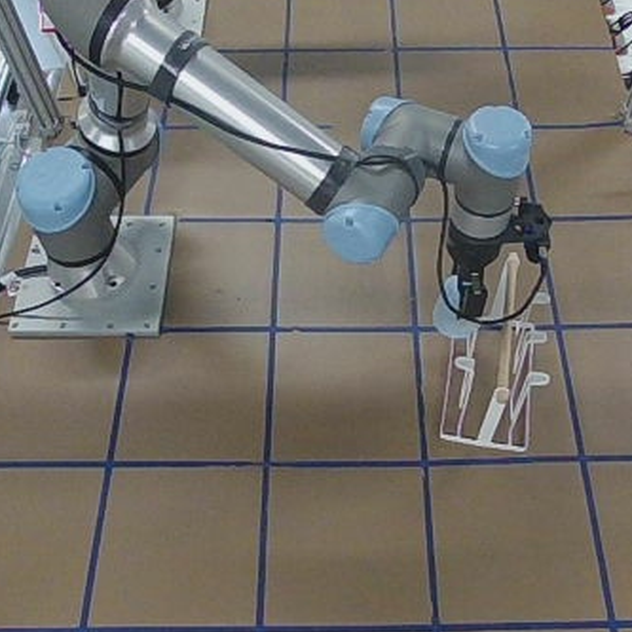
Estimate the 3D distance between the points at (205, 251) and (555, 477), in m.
0.71
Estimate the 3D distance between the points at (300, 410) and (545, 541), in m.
0.41
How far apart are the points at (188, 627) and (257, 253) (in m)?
0.64
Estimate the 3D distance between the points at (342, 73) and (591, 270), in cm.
68.8
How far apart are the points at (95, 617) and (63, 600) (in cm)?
5.3
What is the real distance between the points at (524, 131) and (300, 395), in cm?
53.5
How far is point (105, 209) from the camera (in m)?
1.09
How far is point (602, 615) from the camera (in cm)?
95.0
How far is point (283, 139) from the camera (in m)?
0.73
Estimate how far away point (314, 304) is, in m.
1.20
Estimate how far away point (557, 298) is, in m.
1.20
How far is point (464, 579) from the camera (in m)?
0.97
